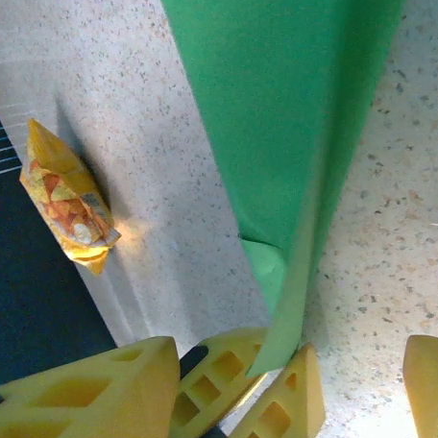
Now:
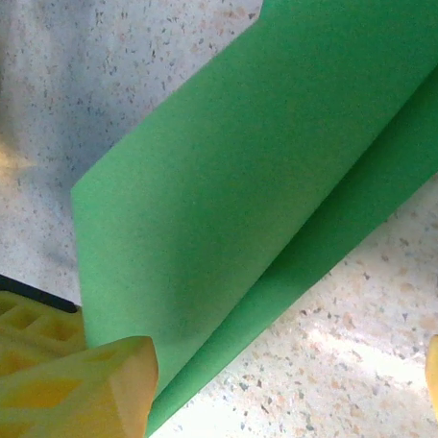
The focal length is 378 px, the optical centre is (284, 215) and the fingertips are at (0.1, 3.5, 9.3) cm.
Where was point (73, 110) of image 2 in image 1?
[155, 159]
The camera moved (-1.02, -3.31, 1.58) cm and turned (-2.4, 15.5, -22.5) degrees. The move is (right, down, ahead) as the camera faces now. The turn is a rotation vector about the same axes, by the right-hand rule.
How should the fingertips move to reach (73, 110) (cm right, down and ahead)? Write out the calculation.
Match in image 1: (155, 159)
Lens distortion: small
Without the rotation = (155, 159) rotated by (2.4, -15.5, 22.5) degrees = (68, 61)
Disparity in y = 61 − 110 = -49 px
Pixels from centre = 61 − 215 = -154 px
Depth = (focal length × move down − pixels from centre × move ahead) / disparity = (378 × (-3.31) − (-154) × 1.58) / (-49) = (-1251.18 − (-243.32)) / (-49) = -1007.86 / (-49) = 20.6 cm
Right of the camera ≈ -11.7 cm
Down from the camera ≈ -5.8 cm
Offset = (right, down, depth) − fingertips = (-11.7, -5.8, 20.6) − (0.1, 3.5, 9.3) = (-11.8, -9.3, 11.3) cm
Would closing now pinch that exact spot? no
